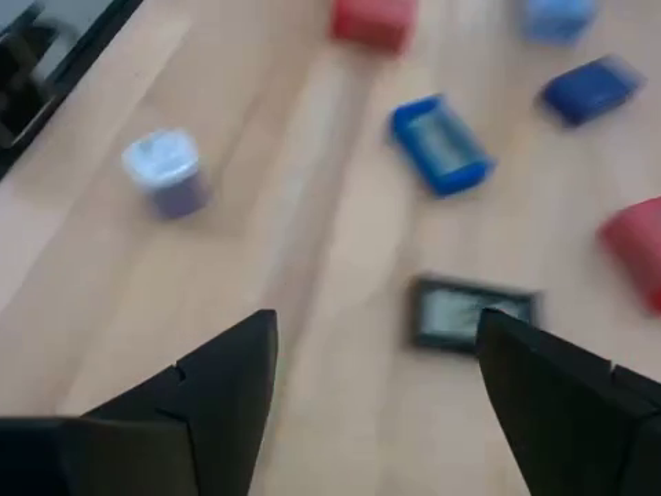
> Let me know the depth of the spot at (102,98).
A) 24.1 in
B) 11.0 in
B)
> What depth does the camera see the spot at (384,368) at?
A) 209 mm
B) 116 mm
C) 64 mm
A)
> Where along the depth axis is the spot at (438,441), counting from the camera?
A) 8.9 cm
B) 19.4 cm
B)
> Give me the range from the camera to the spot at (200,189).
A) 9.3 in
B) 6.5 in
A)
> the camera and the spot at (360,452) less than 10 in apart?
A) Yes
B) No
A)
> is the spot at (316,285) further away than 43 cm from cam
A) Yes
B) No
B)
